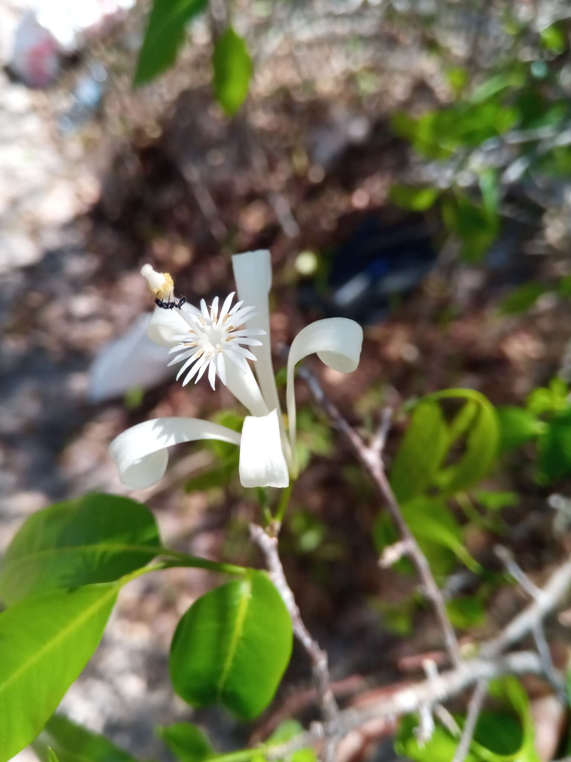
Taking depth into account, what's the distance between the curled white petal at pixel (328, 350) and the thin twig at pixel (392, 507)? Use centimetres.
5.4

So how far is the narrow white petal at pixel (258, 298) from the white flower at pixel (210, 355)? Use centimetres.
1.4

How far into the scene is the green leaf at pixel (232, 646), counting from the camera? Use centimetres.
11.7

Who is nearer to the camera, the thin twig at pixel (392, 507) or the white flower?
white flower

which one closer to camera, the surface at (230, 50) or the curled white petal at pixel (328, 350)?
curled white petal at pixel (328, 350)

